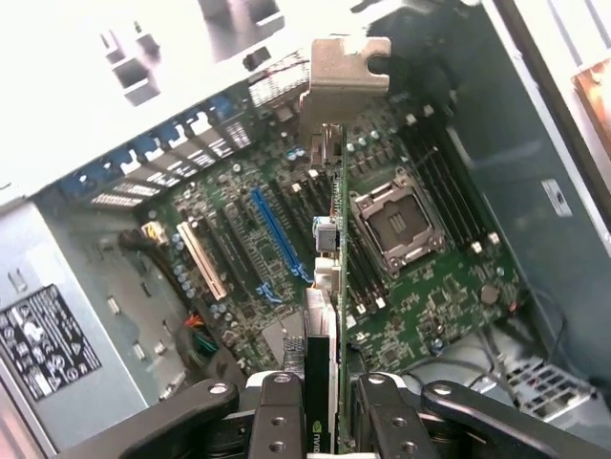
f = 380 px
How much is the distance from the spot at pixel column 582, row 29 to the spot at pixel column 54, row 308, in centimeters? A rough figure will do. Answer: approx 59 centimeters
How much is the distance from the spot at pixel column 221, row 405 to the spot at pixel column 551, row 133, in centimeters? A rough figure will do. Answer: approx 27 centimeters
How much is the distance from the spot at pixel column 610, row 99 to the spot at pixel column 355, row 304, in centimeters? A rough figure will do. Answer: approx 37 centimeters
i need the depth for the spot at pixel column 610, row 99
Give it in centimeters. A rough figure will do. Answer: 42 centimeters or so.
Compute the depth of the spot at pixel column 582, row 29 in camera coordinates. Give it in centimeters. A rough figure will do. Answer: The camera is 43 centimeters from the spot at pixel column 582, row 29.
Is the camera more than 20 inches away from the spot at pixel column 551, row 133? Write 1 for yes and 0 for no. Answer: 0
